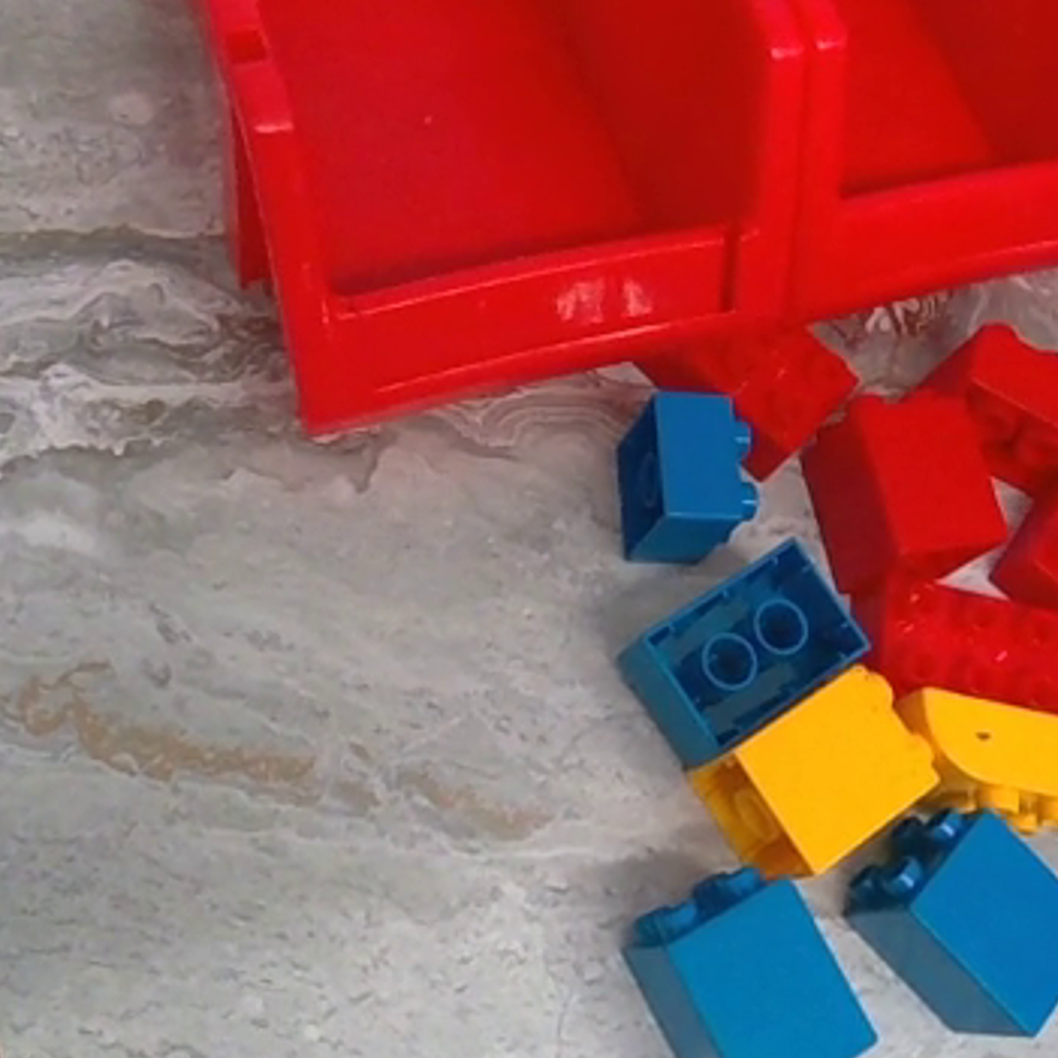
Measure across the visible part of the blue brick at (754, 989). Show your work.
Actual size ~ 4.2 cm
Endpoints: (663, 1039), (830, 949)
Size in pixels = sqrt((830 - 663)**2 + (1039 - 949)**2) = 190 px
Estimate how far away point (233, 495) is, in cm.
27.4
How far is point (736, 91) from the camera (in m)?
0.26
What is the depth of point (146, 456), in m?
0.27
